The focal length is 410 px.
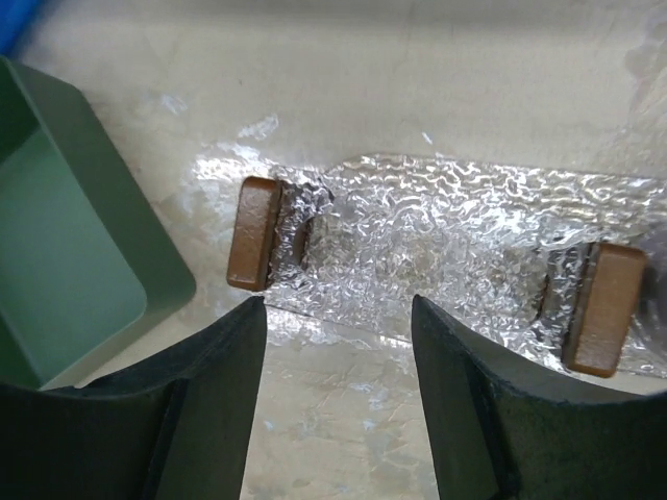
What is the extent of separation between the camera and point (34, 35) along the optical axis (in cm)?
33.2

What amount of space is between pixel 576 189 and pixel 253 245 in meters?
0.196

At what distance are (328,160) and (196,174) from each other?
0.103 meters

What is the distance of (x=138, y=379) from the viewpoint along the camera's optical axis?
0.244ft

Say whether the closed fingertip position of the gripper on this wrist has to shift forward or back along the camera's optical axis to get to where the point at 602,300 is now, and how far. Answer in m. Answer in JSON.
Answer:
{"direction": "forward", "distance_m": 0.028}

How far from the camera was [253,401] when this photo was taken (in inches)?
5.03

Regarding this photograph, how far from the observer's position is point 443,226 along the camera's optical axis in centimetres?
26.8

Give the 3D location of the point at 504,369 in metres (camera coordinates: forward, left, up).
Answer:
(0.081, -0.032, -0.022)

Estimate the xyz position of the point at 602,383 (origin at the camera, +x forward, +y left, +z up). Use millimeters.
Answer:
(254, -163, -80)

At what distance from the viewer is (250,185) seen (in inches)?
8.26

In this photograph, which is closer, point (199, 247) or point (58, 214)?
point (199, 247)

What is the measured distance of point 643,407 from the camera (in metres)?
0.039

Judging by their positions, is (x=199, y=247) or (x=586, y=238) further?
(x=199, y=247)

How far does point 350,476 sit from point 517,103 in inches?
10.99

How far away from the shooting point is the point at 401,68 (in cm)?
26.9

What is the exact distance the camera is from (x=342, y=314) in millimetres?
289

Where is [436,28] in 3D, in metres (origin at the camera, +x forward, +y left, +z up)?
(0.262, -0.061, 0.147)

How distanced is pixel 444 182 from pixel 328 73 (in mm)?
109

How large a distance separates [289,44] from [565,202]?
21.2 cm

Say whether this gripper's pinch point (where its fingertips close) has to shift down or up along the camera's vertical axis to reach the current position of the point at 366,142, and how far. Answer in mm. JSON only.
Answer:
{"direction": "up", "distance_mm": 95}

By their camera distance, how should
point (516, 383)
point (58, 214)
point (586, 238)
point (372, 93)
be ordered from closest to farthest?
point (516, 383) < point (586, 238) < point (372, 93) < point (58, 214)

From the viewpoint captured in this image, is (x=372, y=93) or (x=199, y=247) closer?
(x=372, y=93)

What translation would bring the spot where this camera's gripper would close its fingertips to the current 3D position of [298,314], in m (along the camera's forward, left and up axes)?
(0.148, 0.030, -0.024)

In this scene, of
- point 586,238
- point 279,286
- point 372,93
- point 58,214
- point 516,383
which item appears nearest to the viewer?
point 516,383

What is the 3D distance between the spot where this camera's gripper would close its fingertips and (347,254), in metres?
0.137

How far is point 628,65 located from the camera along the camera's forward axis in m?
0.239

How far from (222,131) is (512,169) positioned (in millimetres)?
203
